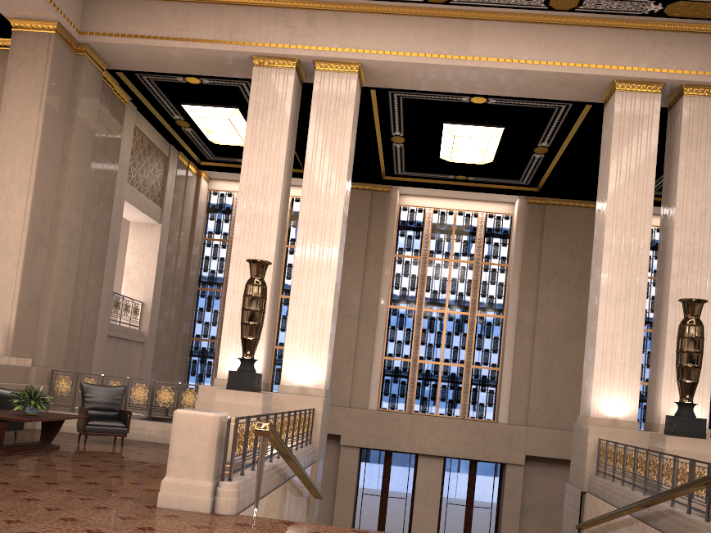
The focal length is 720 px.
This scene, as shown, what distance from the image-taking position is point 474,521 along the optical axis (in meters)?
17.0

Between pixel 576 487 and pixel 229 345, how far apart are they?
578 centimetres

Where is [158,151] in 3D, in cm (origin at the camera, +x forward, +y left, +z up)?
(1651, 441, 256)

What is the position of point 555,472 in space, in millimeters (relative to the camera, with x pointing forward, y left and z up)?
(17245, -4907, -5043)

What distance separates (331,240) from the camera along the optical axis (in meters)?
11.5

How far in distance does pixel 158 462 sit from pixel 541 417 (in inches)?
438

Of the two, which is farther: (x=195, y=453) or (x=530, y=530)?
(x=530, y=530)

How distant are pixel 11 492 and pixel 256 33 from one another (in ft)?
27.8

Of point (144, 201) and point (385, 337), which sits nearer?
point (144, 201)

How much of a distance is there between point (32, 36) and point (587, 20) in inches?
341

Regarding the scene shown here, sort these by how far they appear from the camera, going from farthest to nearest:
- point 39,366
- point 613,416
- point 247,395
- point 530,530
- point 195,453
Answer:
point 530,530
point 39,366
point 613,416
point 247,395
point 195,453

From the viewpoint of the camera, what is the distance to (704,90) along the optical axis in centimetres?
1147

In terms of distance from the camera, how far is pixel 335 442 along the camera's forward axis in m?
17.8

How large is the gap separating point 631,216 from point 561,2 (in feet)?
11.1

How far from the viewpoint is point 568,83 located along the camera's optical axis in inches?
467

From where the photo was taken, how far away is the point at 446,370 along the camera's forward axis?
18239 mm

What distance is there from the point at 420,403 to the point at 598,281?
7.93 m

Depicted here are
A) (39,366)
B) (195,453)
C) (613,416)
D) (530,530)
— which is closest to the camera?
(195,453)

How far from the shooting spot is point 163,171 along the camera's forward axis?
1688 centimetres

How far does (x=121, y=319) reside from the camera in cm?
1646

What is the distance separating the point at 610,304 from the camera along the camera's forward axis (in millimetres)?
10995

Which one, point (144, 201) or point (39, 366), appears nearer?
point (39, 366)

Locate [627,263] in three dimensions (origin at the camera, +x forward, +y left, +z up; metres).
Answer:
(11.09, -4.17, 0.04)
